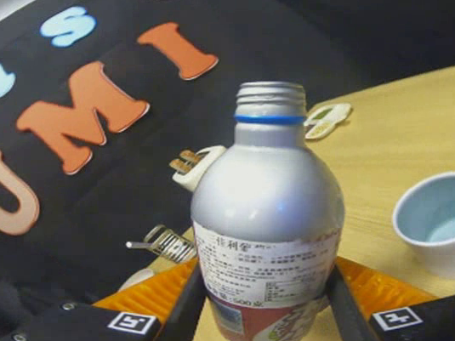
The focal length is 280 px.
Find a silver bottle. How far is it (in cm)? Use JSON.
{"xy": [267, 204], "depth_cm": 8.9}
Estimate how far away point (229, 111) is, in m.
0.721
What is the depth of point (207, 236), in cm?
9.9
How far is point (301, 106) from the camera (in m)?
0.099
